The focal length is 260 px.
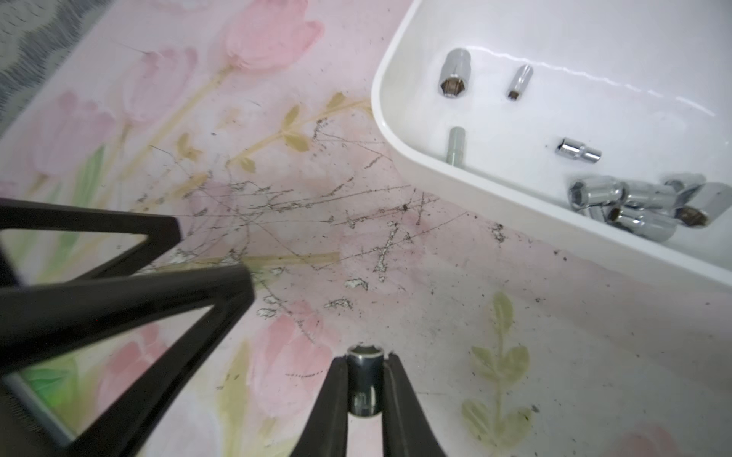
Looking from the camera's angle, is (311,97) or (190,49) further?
(190,49)

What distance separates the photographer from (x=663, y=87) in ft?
0.633

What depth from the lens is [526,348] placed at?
0.553ft

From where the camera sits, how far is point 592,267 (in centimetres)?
17.6

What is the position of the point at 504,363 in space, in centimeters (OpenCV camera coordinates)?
(9.4, 8.5, 16.8)

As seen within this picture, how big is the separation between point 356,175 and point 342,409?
0.176 metres

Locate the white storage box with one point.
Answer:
(515,221)

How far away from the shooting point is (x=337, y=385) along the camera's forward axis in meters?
0.078

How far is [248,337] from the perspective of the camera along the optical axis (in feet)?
0.645

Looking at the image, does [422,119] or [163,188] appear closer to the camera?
[422,119]

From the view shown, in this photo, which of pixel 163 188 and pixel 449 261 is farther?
pixel 163 188

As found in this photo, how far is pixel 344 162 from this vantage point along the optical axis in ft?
0.748

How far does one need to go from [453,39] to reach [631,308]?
229 mm

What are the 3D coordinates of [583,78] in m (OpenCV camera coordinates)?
(0.184, -0.112, 0.211)

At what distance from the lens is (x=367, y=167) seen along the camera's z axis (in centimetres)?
22.3

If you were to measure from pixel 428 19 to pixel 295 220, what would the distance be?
0.179 metres

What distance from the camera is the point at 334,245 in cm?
20.8

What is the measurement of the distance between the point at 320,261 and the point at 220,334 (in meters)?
0.114

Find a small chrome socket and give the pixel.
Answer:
(365, 379)
